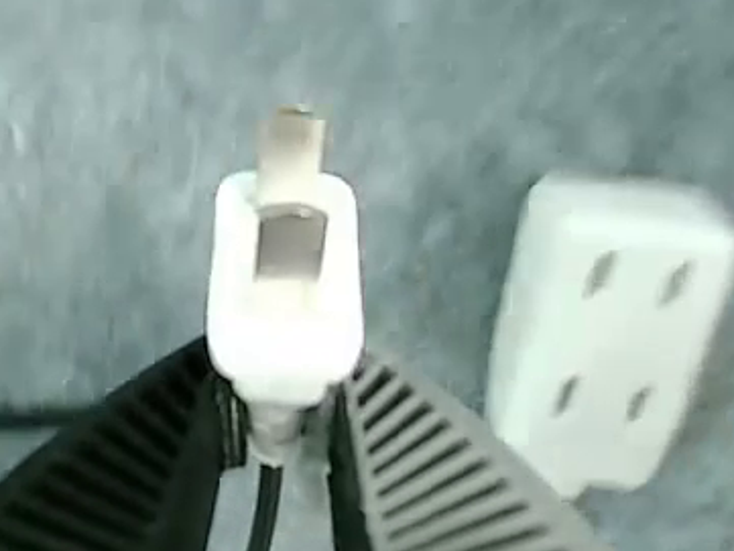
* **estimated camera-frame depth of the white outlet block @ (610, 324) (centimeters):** 14.5
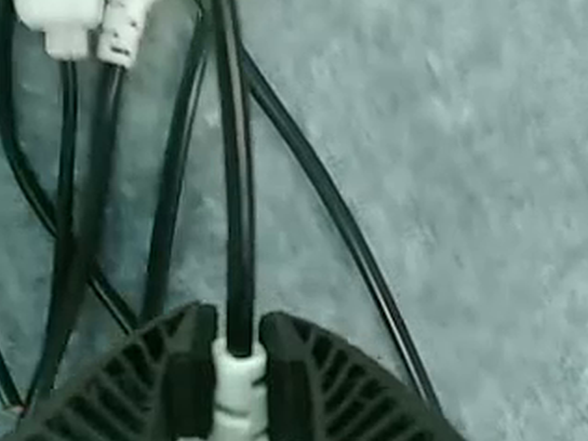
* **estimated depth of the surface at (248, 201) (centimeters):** 12.2
